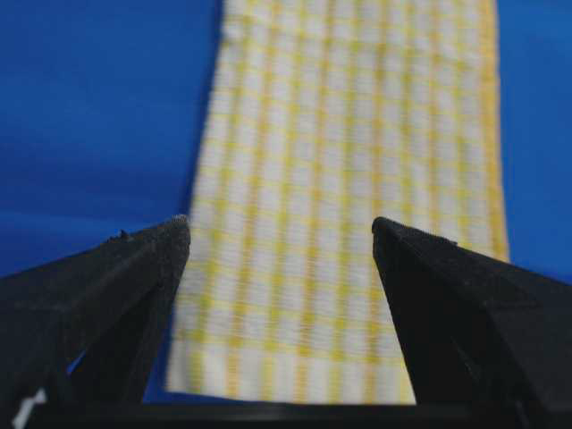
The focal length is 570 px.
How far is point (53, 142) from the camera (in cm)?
23.7
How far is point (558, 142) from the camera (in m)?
0.271
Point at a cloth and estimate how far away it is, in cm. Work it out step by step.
Position in the image: (352, 109)
Endpoints: (193, 201), (501, 201)
Size in the image = 501 − 193 = 308 px
Actual size ≈ 13.7 cm
Distance from the camera = focal length × actual size / size in the image = 570 × 13.7 / 308 = 25.4 cm
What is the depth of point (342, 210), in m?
0.244
